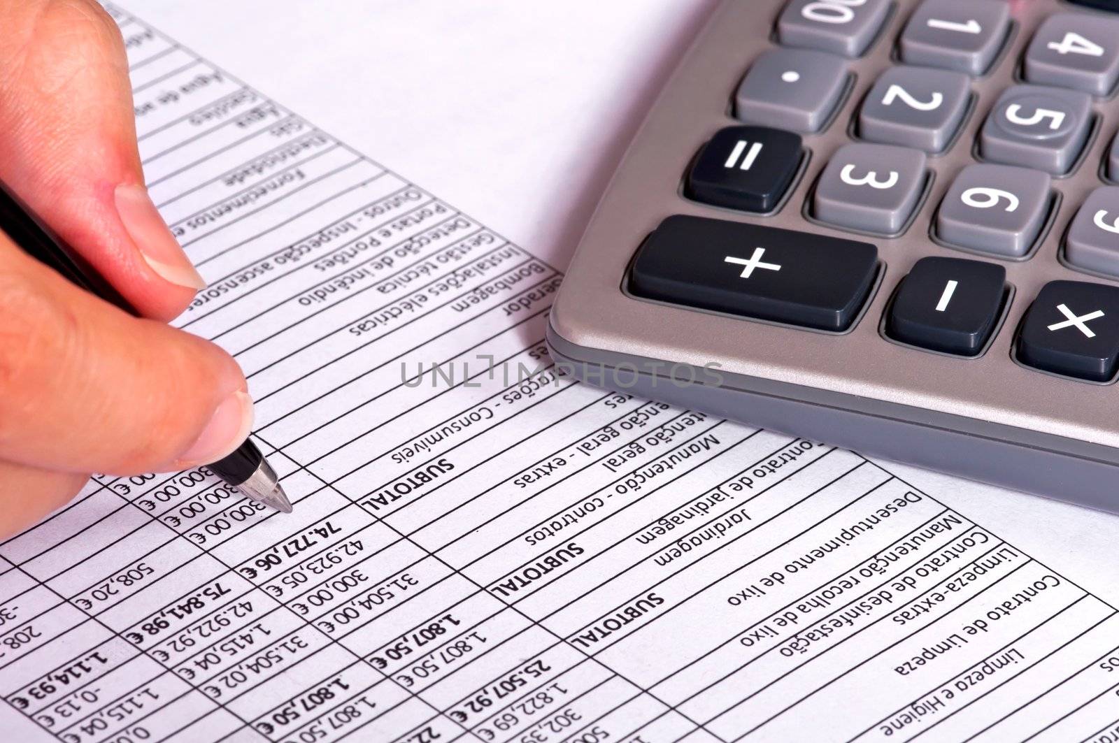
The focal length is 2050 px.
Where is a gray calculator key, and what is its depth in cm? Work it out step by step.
Position in the image: (915, 107)
Edges: (859, 121), (969, 95)
Span in the image = √((969 - 859)² + (121 - 95)²) = 113 px
Actual span ≈ 1.4 cm
Depth = focal length · actual span / span in the image = 2050 · 1.4 / 113 = 25.4 cm
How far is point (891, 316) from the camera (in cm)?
22.0
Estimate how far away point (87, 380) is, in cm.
19.2
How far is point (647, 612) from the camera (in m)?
0.208
